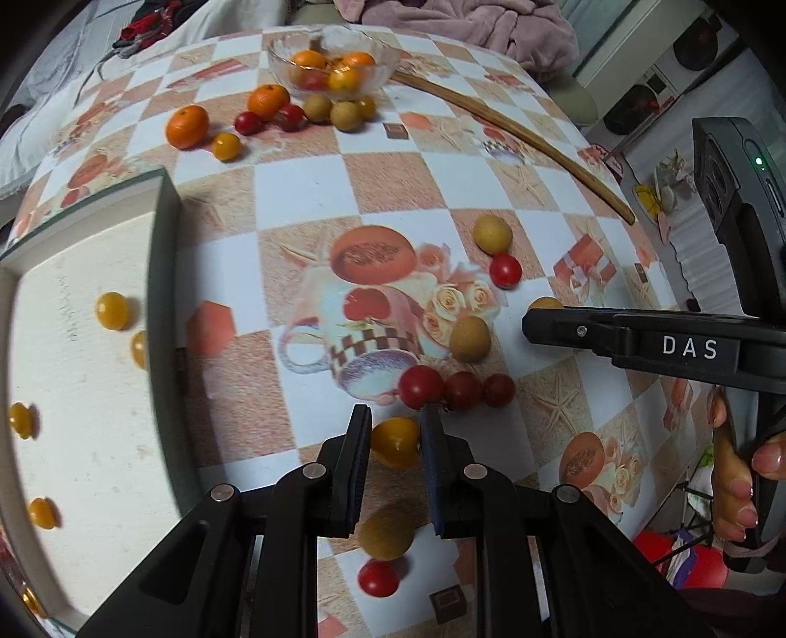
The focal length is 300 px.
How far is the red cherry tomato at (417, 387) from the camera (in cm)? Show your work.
True size ≈ 2.2 cm
Edge pixels: (399, 395), (441, 377)
Size in the image = √((441 − 399)² + (395 − 377)²) = 46 px
Depth = focal length × true size ÷ size in the image = 300 × 2.2 ÷ 46 = 14.3 cm
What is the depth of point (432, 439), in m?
0.093
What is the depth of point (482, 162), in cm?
23.3
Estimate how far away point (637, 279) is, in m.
0.258
